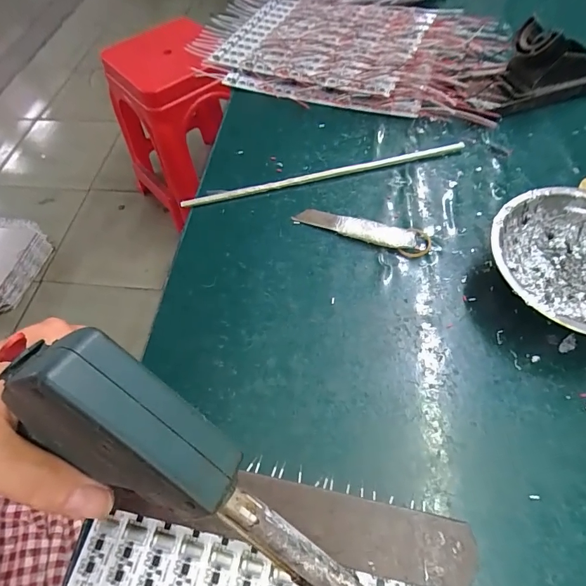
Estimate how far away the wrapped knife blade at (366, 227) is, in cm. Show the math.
Edges: (293, 216), (425, 244)
Actual size ≈ 11.6 cm
Size in pixels = √((425 - 293)² + (244 - 216)²) = 135 px
Focal length ≈ 390 px
Distance = focal length × actual size / size in pixels = 390 × 11.6 / 135 = 33.5 cm
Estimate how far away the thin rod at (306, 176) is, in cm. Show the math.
Edges: (180, 206), (464, 145)
Actual size ≈ 27.7 cm
Size in pixels = √((464 - 180)² + (206 - 145)²) = 290 px
Distance = focal length × actual size / size in pixels = 390 × 27.7 / 290 = 37.3 cm
